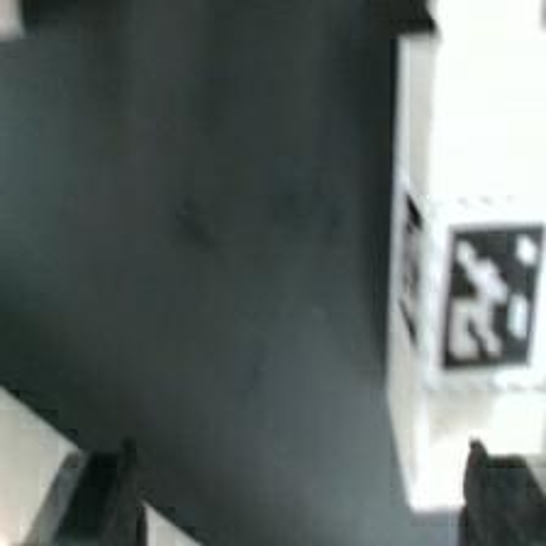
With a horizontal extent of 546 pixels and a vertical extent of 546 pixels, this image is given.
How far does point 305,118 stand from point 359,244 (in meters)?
0.028

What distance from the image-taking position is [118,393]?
0.132 m

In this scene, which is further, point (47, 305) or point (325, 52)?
point (47, 305)

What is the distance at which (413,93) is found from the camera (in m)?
0.105

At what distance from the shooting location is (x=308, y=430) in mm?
131

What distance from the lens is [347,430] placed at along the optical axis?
0.427 feet

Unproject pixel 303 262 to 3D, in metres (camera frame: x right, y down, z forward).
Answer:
(0.008, -0.001, 0.119)

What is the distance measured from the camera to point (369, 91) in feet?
0.355

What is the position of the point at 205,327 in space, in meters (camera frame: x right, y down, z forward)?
(-0.023, 0.011, 0.125)

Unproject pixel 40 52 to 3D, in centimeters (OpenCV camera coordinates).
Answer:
(-6.8, -3.5, 11.1)

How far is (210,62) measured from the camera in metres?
0.107

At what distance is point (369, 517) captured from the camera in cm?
13.6

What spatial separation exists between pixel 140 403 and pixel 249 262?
4.9cm

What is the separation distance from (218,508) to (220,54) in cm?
8.8

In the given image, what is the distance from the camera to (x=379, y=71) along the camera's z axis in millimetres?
107

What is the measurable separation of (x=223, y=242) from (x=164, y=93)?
0.096 feet

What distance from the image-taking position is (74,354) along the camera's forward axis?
0.427ft

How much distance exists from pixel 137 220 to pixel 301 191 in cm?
5.0

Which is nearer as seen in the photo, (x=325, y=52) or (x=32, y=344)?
(x=325, y=52)

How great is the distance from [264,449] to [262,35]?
0.076 m
